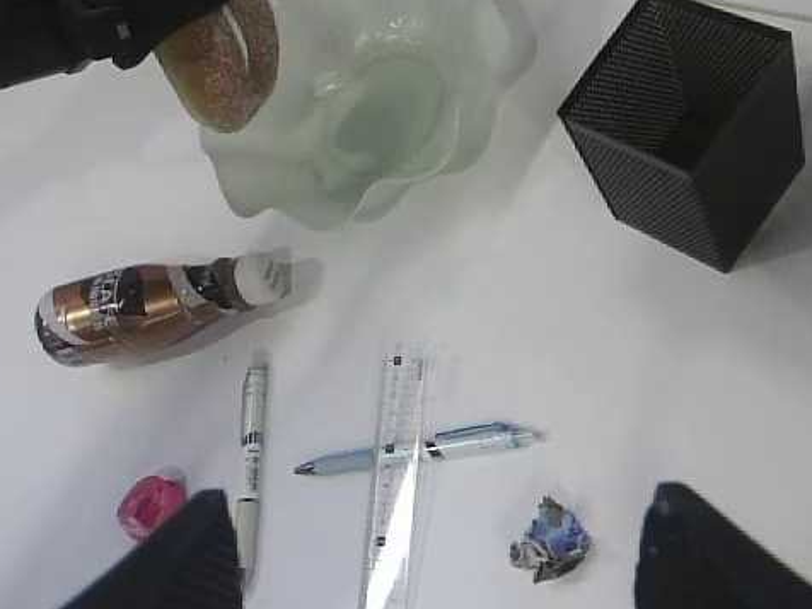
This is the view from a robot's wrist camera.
left or right of the gripper, the ruler @ (389,536)? Return JSON.
Answer: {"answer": "left"}
Is it an upward or downward move in the gripper's image to point at the ruler @ (389,536)? Return JSON.
Answer: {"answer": "down"}
